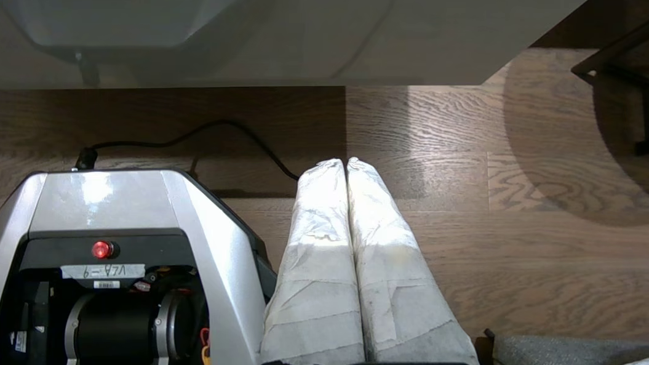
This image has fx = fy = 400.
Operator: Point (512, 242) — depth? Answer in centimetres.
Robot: The depth is 83.2 cm.
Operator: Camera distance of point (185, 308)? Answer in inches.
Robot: 25.6 in from the camera.
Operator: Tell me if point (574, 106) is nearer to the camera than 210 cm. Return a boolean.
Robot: true
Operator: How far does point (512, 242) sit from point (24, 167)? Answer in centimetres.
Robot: Close to 106.7 cm.
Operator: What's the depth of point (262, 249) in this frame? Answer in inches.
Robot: Somewhere near 25.3 in.
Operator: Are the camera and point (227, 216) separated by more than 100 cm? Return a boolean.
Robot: false
